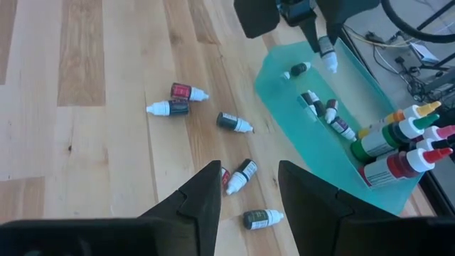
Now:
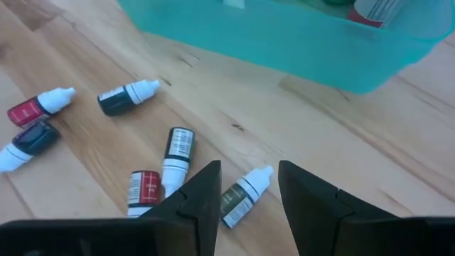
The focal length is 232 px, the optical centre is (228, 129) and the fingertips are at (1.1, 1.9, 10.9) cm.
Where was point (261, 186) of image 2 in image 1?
[275, 220]
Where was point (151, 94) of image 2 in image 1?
[244, 131]
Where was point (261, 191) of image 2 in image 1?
[274, 223]
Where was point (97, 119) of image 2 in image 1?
[208, 119]
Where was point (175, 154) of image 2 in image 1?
[244, 173]
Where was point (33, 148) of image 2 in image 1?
[175, 113]
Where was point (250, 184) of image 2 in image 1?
[271, 215]
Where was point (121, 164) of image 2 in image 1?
[208, 154]
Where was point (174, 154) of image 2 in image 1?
[244, 173]
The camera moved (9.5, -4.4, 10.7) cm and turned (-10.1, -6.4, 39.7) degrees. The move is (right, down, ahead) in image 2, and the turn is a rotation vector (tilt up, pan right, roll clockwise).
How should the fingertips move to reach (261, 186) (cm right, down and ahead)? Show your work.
Same point in image 1: (275, 220)
Lens distortion: small
With the camera's turn undone = (275, 220) rotated by (10.1, 6.4, -39.7) degrees = (333, 122)
Parallax in x = 333 − 261 = 72 px
Pixels from centre = 333 − 228 = 105 px
Depth = (focal length × move right − pixels from centre × move ahead) / parallax = (232 × 9.5 − 105 × 10.7) / 72 = (2204 − 1123.5) / 72 = 1080.5 / 72 = 15.0 cm
Right of the camera = (x − centre x) × depth / focal length = (261 − 228) × 15.0 / 232 = 2.1 cm
Down from the camera = (y − centre y) × depth / focal length = (186 − 129) × 15.0 / 232 = 3.7 cm
From the fingertips = (right, down, depth) − fingertips = (2.1, 3.7, 15.0) − (1.1, 1.9, 10.9) = (1.0, 1.8, 4.1) cm
If I closed now, would that point be between the fingertips? no
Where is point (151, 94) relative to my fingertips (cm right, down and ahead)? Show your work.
Same point in image 1: (244, 131)
Lens distortion: small
With the camera's turn undone = (244, 131) rotated by (10.1, 6.4, -39.7) degrees = (252, 73)
Parallax in x = 252 − 151 = 101 px
Pixels from centre = 252 − 228 = 24 px
Depth = (focal length × move right − pixels from centre × move ahead) / parallax = (232 × 9.5 − 24 × 10.7) / 101 = (2204 − 256.8) / 101 = 1947.2 / 101 = 19.3 cm
Right of the camera = (x − centre x) × depth / focal length = (151 − 228) × 19.3 / 232 = -6.4 cm
Down from the camera = (y − centre y) × depth / focal length = (94 − 129) × 19.3 / 232 = -2.9 cm
From the fingertips = (right, down, depth) − fingertips = (-6.4, -2.9, 19.3) − (1.1, 1.9, 10.9) = (-7.5, -4.8, 8.4) cm
If I closed now, would that point be between the fingertips? no
